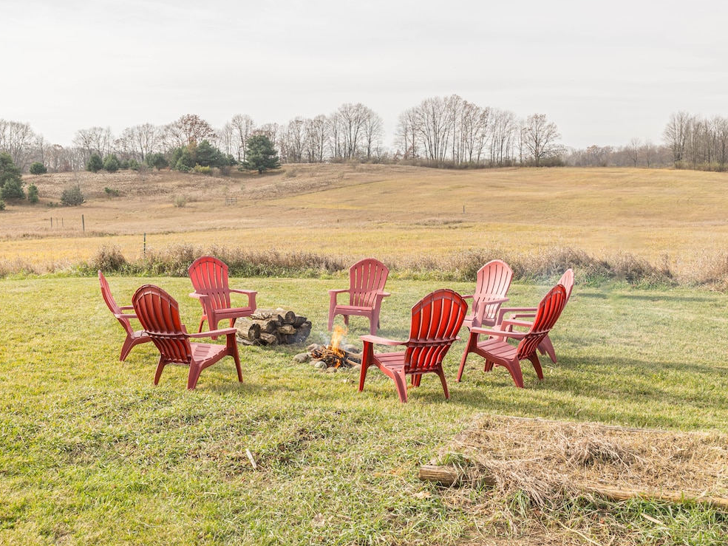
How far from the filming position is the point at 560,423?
13.6ft

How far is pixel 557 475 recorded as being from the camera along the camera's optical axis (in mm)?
3384

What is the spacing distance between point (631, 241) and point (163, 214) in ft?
110

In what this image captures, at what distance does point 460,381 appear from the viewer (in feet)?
20.3

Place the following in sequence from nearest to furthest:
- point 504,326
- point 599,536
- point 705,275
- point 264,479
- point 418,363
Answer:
point 599,536 → point 264,479 → point 418,363 → point 504,326 → point 705,275

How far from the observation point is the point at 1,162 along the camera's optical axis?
50023 mm

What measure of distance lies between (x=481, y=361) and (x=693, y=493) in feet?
12.6

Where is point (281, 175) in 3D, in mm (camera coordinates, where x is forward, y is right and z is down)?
(66410, -9121, -10729)

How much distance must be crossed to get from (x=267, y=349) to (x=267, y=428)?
3.06 m

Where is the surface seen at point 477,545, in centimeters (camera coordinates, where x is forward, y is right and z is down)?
(295, 55, 132)

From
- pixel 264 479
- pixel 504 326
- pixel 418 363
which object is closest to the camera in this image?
pixel 264 479

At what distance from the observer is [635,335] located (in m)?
8.50

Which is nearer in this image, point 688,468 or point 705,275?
point 688,468

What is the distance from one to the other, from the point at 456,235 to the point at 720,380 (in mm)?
21627

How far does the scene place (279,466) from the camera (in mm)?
3721

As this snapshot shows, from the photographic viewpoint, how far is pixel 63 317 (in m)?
8.72

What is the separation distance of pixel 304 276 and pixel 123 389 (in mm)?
9199

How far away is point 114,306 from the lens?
6.66 m

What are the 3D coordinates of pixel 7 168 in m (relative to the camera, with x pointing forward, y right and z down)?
(50.44, -30.22, -8.84)

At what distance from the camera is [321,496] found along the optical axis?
334 centimetres

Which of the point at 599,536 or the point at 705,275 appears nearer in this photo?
the point at 599,536

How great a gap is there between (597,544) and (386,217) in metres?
35.6
